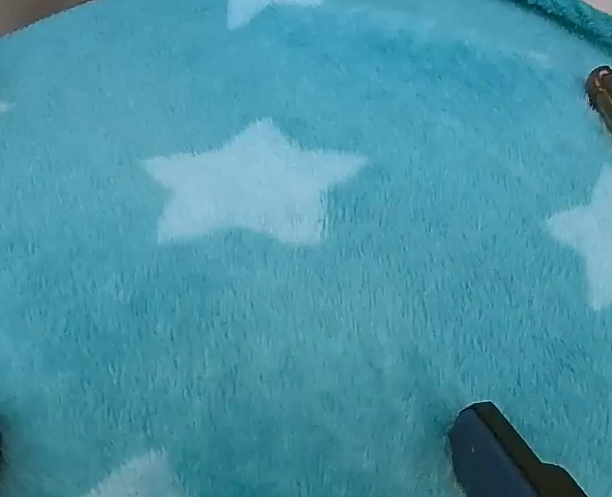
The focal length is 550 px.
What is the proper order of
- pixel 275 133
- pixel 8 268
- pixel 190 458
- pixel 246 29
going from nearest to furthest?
pixel 190 458, pixel 8 268, pixel 275 133, pixel 246 29

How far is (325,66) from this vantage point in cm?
18.1

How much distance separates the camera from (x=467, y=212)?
146 millimetres

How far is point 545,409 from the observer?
0.113 meters

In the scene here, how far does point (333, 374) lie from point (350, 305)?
1.8cm

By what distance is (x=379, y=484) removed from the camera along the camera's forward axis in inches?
4.00

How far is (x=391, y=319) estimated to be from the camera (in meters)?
0.125

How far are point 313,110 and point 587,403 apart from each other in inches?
4.55

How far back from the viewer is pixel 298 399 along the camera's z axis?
0.367 ft

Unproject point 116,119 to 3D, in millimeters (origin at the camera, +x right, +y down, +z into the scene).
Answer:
(-59, -41, 160)

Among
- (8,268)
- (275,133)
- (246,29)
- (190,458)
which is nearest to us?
(190,458)

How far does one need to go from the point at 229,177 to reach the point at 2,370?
78 mm

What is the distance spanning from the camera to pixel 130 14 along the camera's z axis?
0.200m

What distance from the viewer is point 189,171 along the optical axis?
5.85 inches

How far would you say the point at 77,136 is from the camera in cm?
15.4

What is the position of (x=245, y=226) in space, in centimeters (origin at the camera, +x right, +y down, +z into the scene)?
(-1.5, -0.6, 13.8)

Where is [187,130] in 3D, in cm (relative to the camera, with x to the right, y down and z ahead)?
(-3.5, -3.5, 15.9)

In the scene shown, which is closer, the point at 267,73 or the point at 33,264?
the point at 33,264

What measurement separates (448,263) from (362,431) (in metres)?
0.050

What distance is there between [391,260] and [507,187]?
4.7cm

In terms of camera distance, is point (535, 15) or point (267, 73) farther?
point (535, 15)

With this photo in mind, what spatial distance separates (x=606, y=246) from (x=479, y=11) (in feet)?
0.407

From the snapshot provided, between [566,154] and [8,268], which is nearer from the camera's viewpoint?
[8,268]
